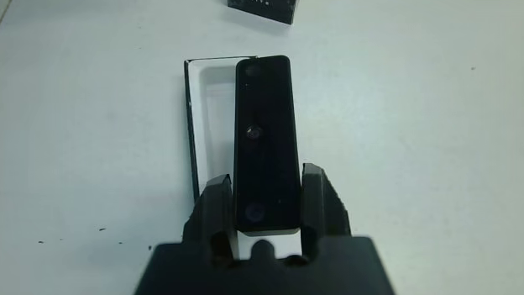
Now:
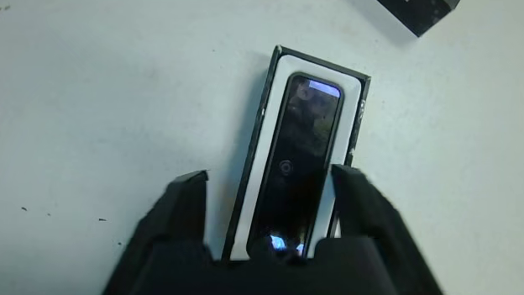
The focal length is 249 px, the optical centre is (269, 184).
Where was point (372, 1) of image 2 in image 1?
[248, 15]
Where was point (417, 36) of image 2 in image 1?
[289, 24]
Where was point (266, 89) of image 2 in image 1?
[186, 88]
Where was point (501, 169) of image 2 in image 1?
[398, 86]
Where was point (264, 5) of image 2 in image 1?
[174, 44]
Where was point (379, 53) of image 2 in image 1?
[267, 44]
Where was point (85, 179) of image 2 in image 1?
[79, 202]
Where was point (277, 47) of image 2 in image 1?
[185, 61]
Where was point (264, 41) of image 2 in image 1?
[181, 66]
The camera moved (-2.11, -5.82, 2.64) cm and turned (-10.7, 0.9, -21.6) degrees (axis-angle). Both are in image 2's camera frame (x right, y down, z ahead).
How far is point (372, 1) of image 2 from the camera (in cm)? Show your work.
Same point in image 1: (248, 15)
Lens distortion: small
Without the rotation = (248, 15) rotated by (10.7, -0.9, 21.6) degrees = (324, -58)
Shift in y = -58 - 1 = -59 px
Pixels from centre = -58 - 184 = -242 px
Depth = (focal length × move down - pixels from centre × move ahead) / shift = (249 × (-5.82) - (-242) × 2.64) / (-59) = (-1449.18 - (-638.88)) / (-59) = -810.3 / (-59) = 13.7 cm
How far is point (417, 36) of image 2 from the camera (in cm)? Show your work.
Same point in image 1: (289, 24)
Lens distortion: small
Without the rotation = (289, 24) rotated by (10.7, -0.9, 21.6) degrees = (363, -28)
Shift in y = -28 - 36 = -64 px
Pixels from centre = -28 - 184 = -212 px
Depth = (focal length × move down - pixels from centre × move ahead) / shift = (249 × (-5.82) - (-212) × 2.64) / (-64) = (-1449.18 - (-559.68)) / (-64) = -889.5 / (-64) = 13.9 cm
